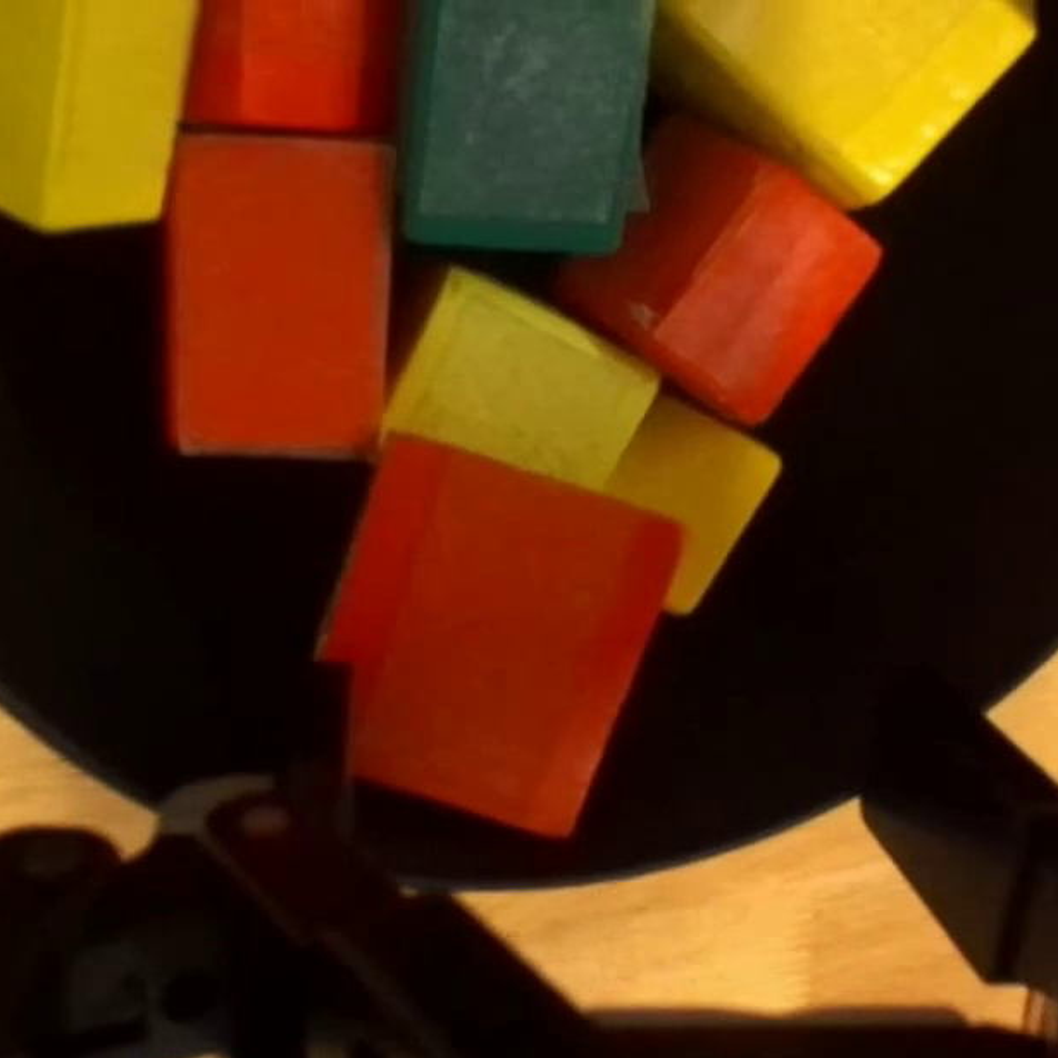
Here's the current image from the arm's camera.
Q1. What distance separates the yellow block @ (24, 83) from the camera?
A1. about 13.0 cm

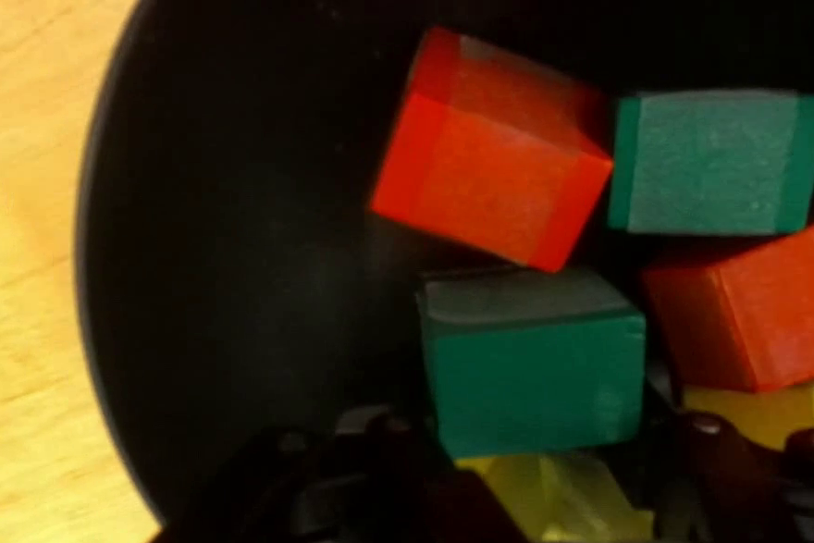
Q2. What distance separates the red block @ (499, 163) from the camera?
A2. about 12.0 cm

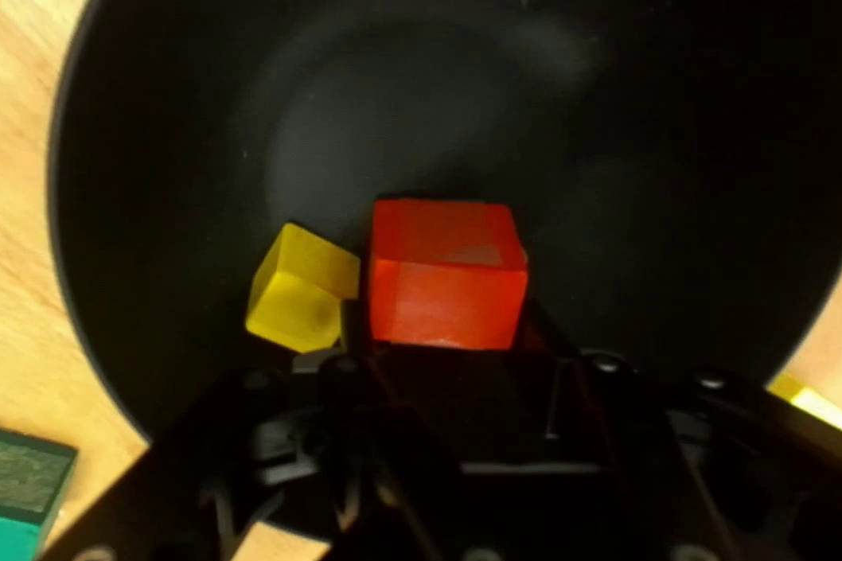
Q3. What distance separates the half-hidden yellow block @ (306, 275) from the camera?
A3. about 16.6 cm

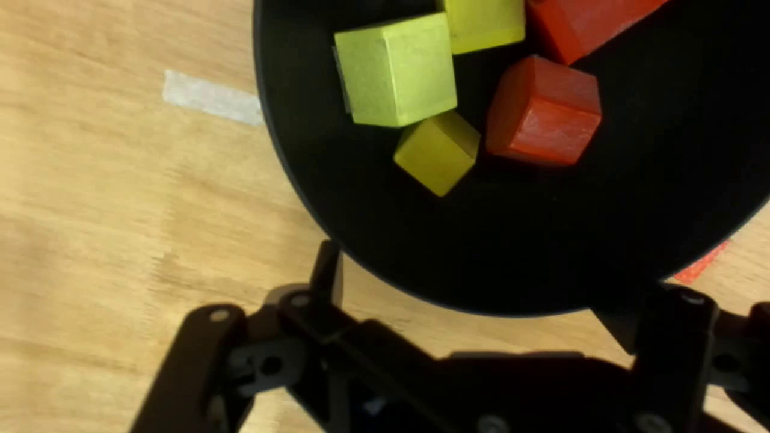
Q4. What distance separates the pale yellow-green block @ (388, 101) from the camera?
A4. about 15.3 cm

